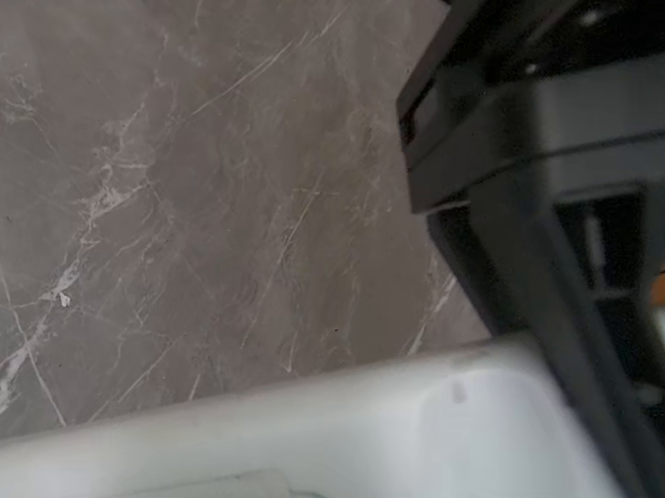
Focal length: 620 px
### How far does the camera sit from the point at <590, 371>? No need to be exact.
about 10 cm

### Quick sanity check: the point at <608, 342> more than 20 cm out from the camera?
no

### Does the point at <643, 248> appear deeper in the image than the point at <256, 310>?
no

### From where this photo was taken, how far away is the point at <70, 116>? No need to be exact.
about 35 cm

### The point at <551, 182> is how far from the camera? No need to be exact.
about 10 cm

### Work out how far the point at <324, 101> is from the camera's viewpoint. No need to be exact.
about 51 cm

